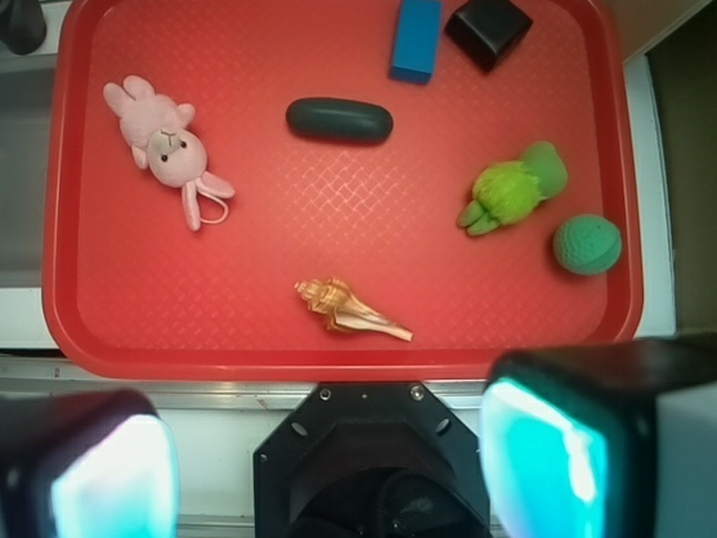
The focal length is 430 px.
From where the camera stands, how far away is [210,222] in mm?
282

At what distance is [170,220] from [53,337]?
109mm

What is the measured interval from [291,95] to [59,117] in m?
0.160

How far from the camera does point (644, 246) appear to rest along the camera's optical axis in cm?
31.6

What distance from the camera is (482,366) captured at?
0.281 m

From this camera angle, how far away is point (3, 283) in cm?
28.0

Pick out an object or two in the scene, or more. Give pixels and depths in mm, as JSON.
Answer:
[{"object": "blue block", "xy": [415, 39], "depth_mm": 290}, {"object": "teal ball", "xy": [586, 245], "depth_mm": 272}, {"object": "seashell", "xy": [352, 308], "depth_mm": 270}, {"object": "green plush toy", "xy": [512, 188], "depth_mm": 270}, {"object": "red tray", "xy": [84, 283], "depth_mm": 277}, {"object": "black block", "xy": [488, 26], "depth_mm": 287}]

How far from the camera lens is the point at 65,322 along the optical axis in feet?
0.866

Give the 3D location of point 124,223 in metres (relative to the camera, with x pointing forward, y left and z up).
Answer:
(0.281, 0.162, 0.032)

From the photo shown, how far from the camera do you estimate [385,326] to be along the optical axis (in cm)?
27.8

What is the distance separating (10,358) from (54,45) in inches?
9.24

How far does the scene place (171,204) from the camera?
284 mm

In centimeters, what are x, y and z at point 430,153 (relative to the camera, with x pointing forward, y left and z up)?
(29.9, -5.1, 8.1)

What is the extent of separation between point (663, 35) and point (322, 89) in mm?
232

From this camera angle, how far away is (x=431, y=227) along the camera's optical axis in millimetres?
295
